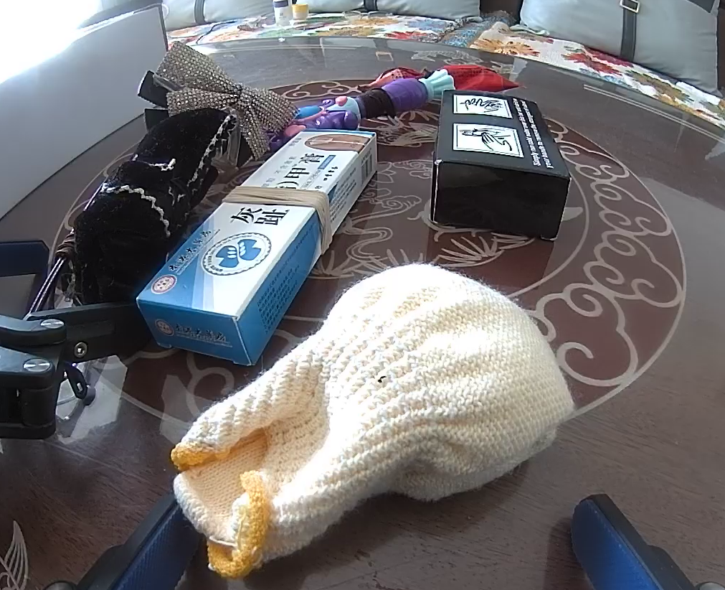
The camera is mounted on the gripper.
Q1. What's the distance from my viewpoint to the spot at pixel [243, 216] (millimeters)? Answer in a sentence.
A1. Along the camera's viewing axis, the spot at pixel [243, 216] is 160 millimeters out.

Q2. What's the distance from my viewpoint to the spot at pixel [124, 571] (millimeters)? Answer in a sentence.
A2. Along the camera's viewing axis, the spot at pixel [124, 571] is 65 millimeters out.

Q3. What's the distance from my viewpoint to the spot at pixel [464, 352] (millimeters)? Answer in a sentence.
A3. Along the camera's viewing axis, the spot at pixel [464, 352] is 91 millimeters out.

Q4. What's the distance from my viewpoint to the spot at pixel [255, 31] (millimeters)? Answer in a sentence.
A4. Along the camera's viewing axis, the spot at pixel [255, 31] is 970 millimeters out.

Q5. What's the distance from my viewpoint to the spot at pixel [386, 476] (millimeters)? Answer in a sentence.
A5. Along the camera's viewing axis, the spot at pixel [386, 476] is 84 millimeters out.

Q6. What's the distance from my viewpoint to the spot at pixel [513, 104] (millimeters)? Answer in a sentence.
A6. Along the camera's viewing axis, the spot at pixel [513, 104] is 223 millimeters out.

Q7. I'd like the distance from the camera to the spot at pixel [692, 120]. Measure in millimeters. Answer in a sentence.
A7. From where the picture was taken, the spot at pixel [692, 120] is about 361 millimeters away.

